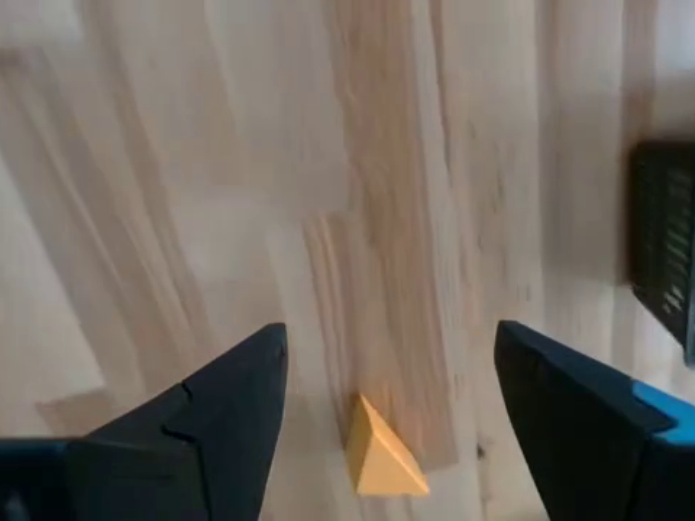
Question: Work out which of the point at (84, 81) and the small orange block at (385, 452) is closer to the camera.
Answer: The nearer one is the point at (84, 81).

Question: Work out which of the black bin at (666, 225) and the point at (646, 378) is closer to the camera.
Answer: The nearer one is the black bin at (666, 225).

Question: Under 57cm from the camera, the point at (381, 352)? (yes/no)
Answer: yes

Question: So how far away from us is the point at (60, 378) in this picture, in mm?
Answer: Somewhere near 210mm.

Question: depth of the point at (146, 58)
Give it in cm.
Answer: I'd estimate 17.6cm.

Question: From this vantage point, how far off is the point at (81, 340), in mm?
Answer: 207mm.

